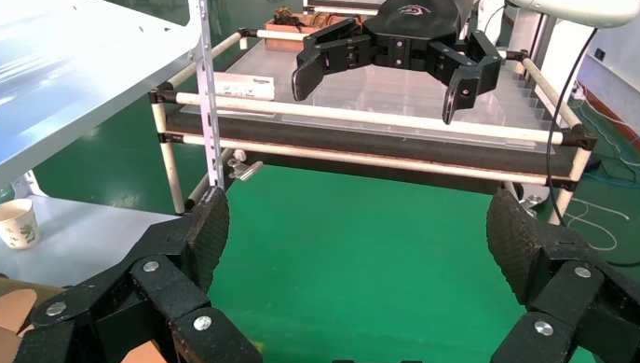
Is point x=471, y=133 further away from the camera than point x=537, y=93?
Answer:
nope
Is point x=374, y=38 further away from the camera than point x=559, y=291?
Answer:
yep
Is point x=531, y=120 further away from the camera than point x=206, y=131?
Answer:
yep
Point x=50, y=186 and point x=206, y=131: distance?
Answer:
1.783 m
